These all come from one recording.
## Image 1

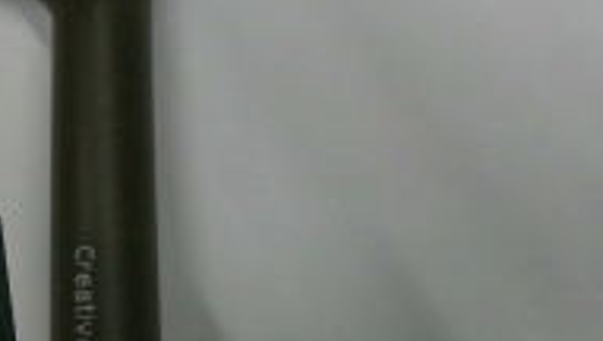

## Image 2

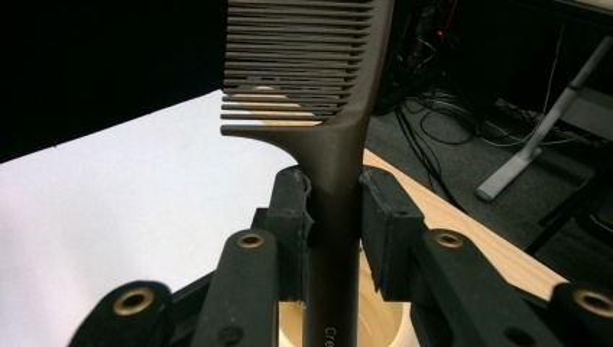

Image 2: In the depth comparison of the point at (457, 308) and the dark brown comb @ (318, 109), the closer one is the point at (457, 308).
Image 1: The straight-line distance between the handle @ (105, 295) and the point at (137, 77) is 41 mm.
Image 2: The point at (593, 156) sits 1511 mm from the camera.
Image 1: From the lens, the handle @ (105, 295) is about 111 mm away.
